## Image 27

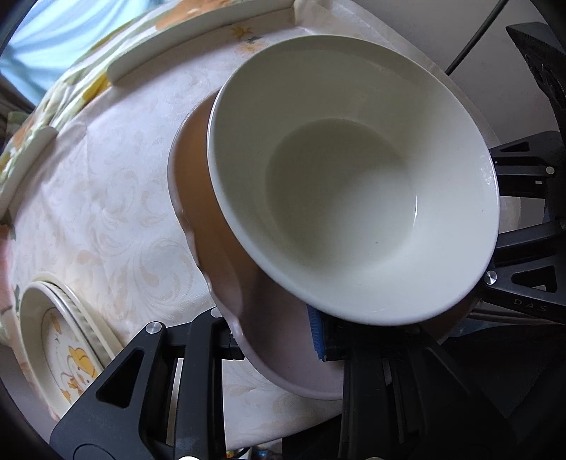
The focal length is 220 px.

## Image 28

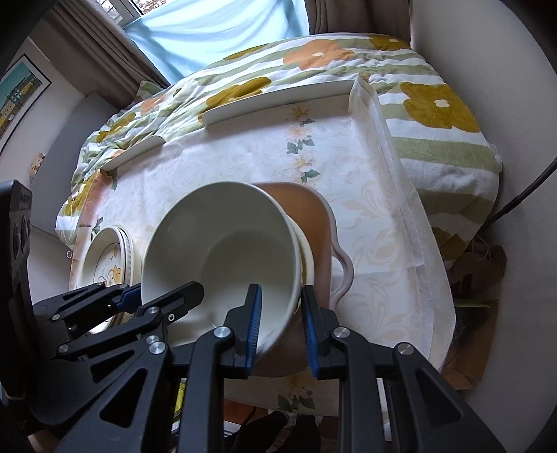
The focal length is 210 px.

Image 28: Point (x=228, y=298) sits 16 centimetres from the camera.
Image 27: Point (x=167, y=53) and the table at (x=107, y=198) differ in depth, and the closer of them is the table at (x=107, y=198).
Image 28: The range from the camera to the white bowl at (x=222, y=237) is 16 centimetres.
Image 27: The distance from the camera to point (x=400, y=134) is 9 centimetres.
